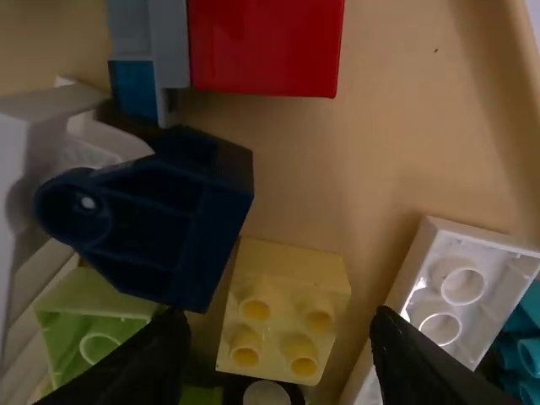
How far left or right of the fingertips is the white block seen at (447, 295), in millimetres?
right by 51 mm
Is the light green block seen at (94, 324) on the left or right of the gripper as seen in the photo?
left
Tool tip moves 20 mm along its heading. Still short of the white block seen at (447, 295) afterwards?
no
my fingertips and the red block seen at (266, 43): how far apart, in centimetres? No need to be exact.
about 7 cm
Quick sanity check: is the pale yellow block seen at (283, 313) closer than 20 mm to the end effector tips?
yes
